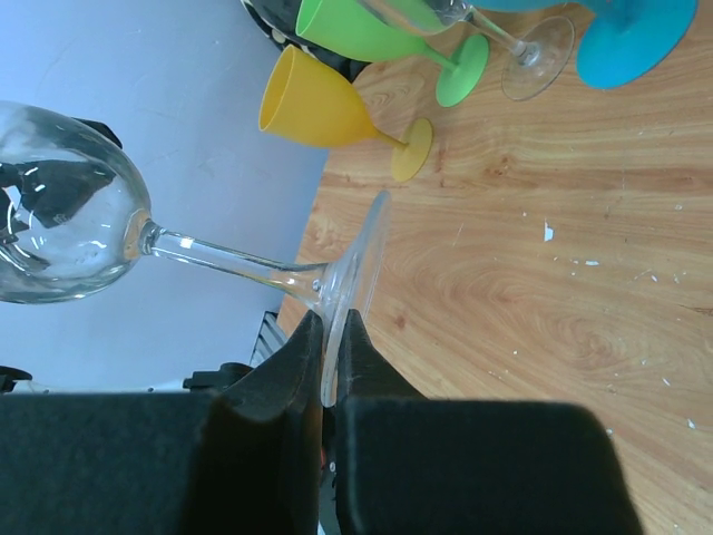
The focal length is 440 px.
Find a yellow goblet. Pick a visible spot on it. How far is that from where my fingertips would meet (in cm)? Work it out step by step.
Where the fingertips would meet: pixel (334, 321), depth ≈ 14.9 cm
Yellow goblet: pixel (310, 106), depth ≈ 39.2 cm
Forward = object depth - fingertip depth = 39.2 - 14.9 = 24.3 cm
Right of the fingertips ≈ -3.3 cm
Down from the fingertips ≈ -16.3 cm
Straight-line distance = sqrt(forward^2 + right^2 + down^2) = sqrt(24.3^2 + (-3.3)^2 + (-16.3)^2) = 29.4 cm
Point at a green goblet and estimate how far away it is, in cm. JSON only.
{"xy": [342, 27], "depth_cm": 35.8}
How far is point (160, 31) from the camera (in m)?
0.64
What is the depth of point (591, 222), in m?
0.27
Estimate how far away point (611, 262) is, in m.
0.26
